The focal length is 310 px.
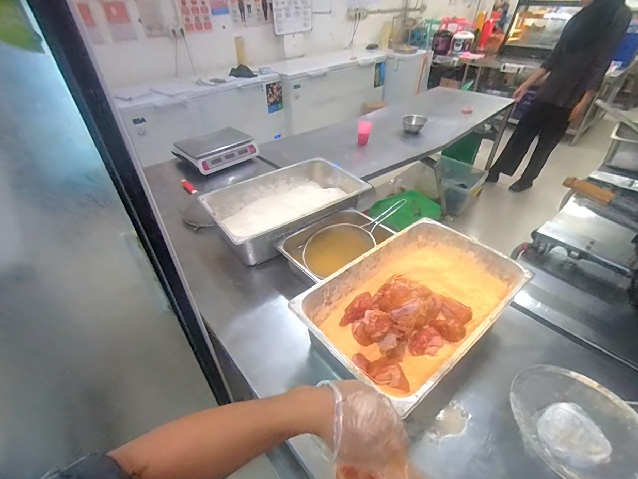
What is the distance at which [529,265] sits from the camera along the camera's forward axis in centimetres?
101.7

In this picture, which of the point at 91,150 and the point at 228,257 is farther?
the point at 228,257

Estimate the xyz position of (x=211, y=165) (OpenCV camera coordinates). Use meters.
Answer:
(-0.502, -0.343, 1.464)

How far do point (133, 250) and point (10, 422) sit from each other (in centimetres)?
43.3

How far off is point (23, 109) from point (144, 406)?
667mm

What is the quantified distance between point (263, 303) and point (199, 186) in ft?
3.099

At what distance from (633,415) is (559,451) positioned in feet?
0.471

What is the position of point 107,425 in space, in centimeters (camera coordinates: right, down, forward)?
(-46.7, 41.1, 69.2)

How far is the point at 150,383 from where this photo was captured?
0.732 metres

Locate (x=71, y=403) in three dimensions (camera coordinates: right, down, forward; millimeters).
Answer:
(-525, 348, 666)

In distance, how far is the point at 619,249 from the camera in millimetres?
885

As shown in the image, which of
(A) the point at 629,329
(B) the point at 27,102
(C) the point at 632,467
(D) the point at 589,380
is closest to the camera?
(B) the point at 27,102

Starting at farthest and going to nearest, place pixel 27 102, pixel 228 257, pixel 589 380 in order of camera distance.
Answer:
pixel 228 257 → pixel 589 380 → pixel 27 102

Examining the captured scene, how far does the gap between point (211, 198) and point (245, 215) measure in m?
0.167

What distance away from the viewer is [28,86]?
0.305 meters

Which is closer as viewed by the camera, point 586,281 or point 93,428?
point 93,428

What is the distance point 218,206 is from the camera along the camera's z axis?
1.186 m

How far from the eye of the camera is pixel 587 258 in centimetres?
93.9

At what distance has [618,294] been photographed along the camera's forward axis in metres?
0.892

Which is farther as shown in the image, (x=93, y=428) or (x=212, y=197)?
(x=212, y=197)

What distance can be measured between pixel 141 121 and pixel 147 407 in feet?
6.763

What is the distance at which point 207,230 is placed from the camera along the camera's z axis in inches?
49.13

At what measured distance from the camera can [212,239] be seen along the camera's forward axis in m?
1.278
